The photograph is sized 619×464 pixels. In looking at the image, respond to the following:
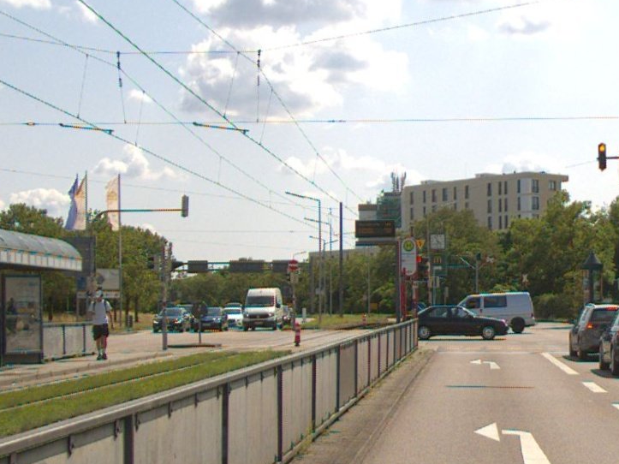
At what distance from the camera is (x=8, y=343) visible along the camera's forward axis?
3439 centimetres

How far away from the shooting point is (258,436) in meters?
10.5

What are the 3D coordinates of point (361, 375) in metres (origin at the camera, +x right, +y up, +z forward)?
(0.76, -2.01, 20.42)

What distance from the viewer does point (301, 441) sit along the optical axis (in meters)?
13.0

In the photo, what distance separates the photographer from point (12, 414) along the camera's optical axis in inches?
784

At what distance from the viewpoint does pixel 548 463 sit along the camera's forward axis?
42.2ft

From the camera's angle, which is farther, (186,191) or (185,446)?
(186,191)

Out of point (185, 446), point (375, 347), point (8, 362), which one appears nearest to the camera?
point (185, 446)

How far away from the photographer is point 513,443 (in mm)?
14565

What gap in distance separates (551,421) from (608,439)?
208 cm

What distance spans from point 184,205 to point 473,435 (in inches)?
2634

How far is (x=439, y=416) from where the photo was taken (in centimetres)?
1792

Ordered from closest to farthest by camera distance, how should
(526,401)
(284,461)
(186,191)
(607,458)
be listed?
1. (284,461)
2. (607,458)
3. (526,401)
4. (186,191)

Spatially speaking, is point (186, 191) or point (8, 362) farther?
point (186, 191)

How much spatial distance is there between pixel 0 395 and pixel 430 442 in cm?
1102

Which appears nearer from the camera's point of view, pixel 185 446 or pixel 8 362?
pixel 185 446

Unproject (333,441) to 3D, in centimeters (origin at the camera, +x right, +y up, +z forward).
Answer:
(24, -202, 1403)

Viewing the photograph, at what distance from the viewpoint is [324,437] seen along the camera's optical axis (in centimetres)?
1457

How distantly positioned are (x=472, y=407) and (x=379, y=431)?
4.12 metres

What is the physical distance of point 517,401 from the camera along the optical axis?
811 inches

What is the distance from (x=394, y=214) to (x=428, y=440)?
19271mm

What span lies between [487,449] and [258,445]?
431cm

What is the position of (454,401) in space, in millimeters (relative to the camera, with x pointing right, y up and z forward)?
(2183, -2447, 20917)
